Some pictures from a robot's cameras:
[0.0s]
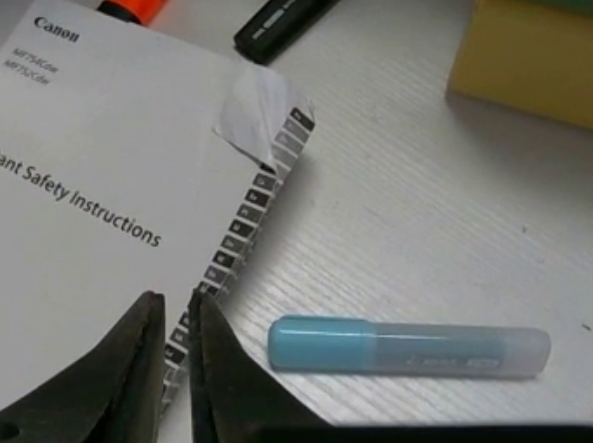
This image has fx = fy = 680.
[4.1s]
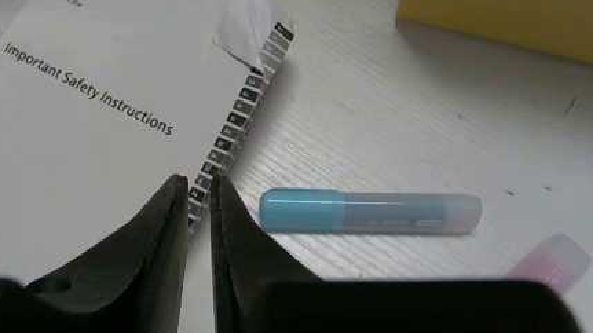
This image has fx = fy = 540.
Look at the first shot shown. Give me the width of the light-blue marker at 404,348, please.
0.9 inches
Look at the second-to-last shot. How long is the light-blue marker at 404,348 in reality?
4.7 inches
